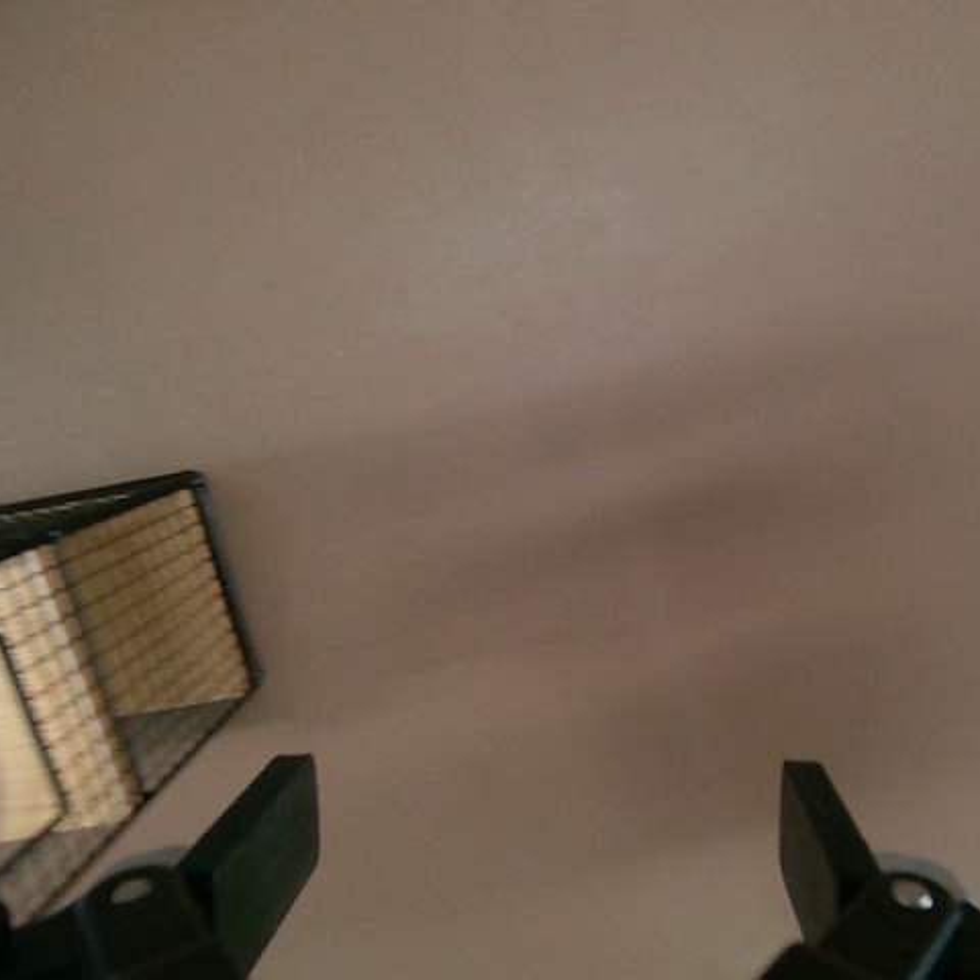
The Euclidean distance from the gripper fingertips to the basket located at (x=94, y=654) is 37.6 centimetres.
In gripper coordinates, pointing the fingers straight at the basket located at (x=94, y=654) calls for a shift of 26.6 centimetres to the left and 5.8 centimetres down.
